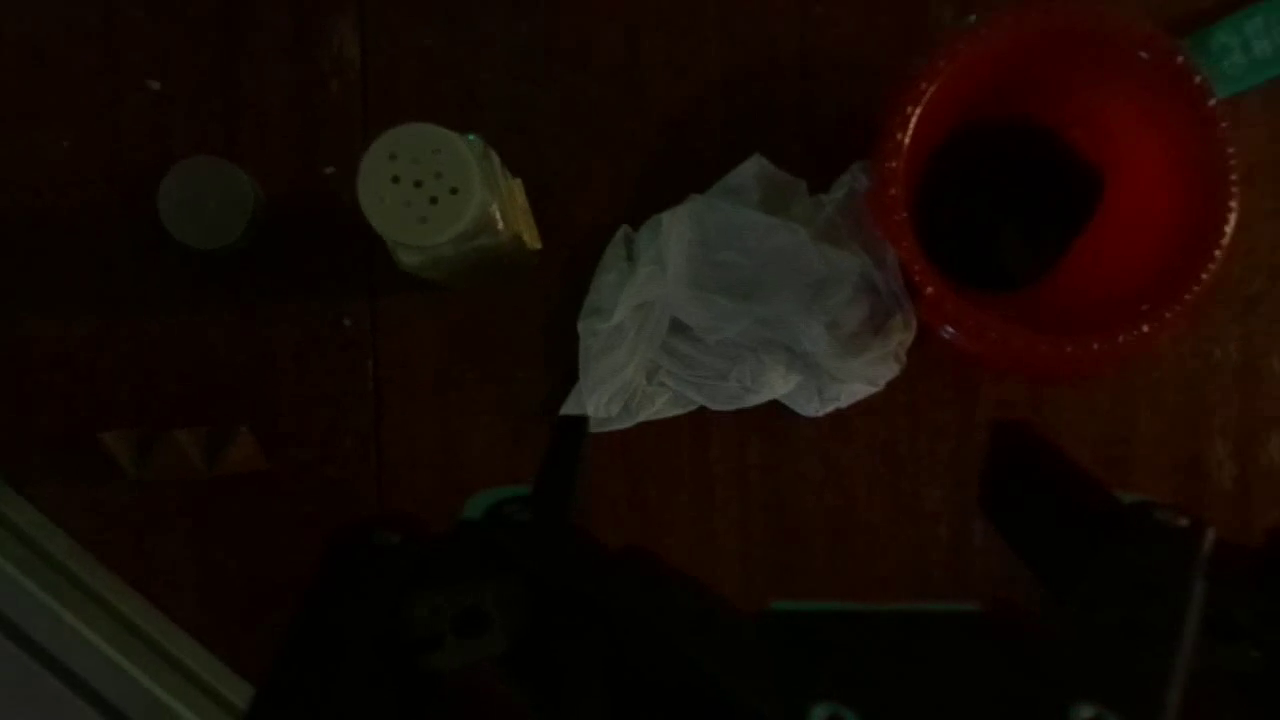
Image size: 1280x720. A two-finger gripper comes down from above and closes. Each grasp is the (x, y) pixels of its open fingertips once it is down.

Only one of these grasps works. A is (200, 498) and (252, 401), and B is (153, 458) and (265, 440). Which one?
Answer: A

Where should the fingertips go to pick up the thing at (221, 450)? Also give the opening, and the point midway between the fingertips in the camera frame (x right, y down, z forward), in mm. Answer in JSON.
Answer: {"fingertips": [[191, 403], [199, 496]], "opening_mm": 44, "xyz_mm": [-209, 41, 341]}

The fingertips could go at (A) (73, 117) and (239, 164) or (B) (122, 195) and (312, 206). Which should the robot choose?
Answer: B

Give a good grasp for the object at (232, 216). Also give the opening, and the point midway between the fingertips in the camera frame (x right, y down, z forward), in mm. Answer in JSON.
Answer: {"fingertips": [[198, 275], [236, 140]], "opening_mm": 65, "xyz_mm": [-197, -71, 339]}

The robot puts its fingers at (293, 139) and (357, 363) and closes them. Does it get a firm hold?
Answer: No

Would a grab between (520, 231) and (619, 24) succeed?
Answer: No

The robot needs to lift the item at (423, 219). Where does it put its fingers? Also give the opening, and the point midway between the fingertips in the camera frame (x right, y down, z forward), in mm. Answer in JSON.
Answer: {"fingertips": [[389, 288], [501, 120]], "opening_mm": 75, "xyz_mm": [-74, -58, 272]}

